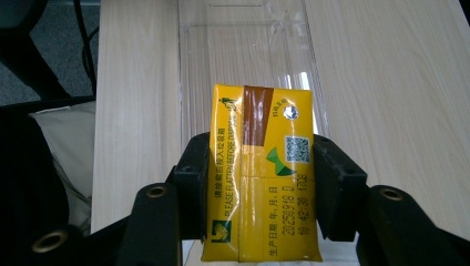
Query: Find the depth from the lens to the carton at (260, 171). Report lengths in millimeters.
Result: approximately 83 mm
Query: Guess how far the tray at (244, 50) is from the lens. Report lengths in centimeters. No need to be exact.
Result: approximately 36 cm
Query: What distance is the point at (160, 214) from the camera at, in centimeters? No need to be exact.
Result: approximately 6 cm
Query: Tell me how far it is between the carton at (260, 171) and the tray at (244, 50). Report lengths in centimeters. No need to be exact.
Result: approximately 31 cm
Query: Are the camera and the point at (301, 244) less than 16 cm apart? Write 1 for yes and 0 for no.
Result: 1
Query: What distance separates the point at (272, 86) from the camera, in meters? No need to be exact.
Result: approximately 0.35 m
